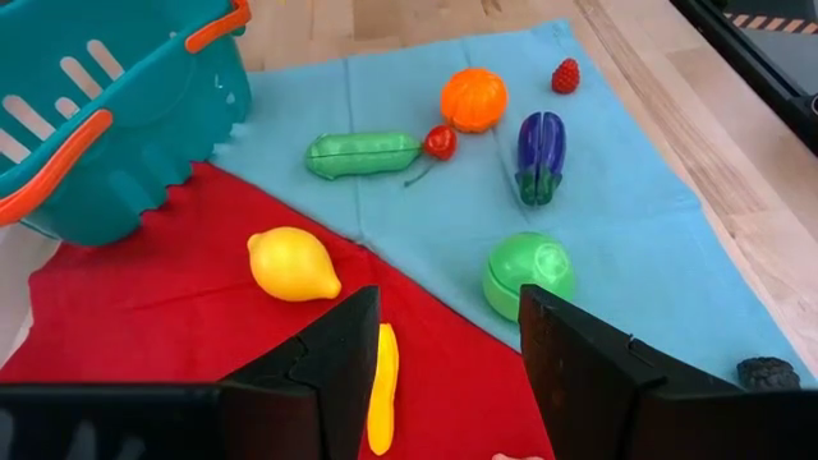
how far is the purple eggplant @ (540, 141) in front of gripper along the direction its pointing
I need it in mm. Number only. 190
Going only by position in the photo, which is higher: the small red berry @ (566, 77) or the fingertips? the small red berry @ (566, 77)
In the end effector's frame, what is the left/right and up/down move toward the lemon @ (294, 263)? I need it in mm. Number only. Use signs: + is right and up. [-78, -42]
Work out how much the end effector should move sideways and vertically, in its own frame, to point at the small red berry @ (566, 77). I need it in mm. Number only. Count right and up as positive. [115, 61]
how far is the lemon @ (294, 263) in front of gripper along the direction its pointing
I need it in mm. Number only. 121
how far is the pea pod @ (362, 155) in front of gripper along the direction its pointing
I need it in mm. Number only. 203
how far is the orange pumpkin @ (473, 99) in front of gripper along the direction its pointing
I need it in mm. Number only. 231
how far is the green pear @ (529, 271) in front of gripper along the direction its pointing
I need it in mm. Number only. 97
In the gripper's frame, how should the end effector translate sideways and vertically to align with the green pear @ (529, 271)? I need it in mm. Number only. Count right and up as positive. [50, -35]
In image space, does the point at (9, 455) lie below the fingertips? yes
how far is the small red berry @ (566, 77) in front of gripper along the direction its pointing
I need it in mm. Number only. 264
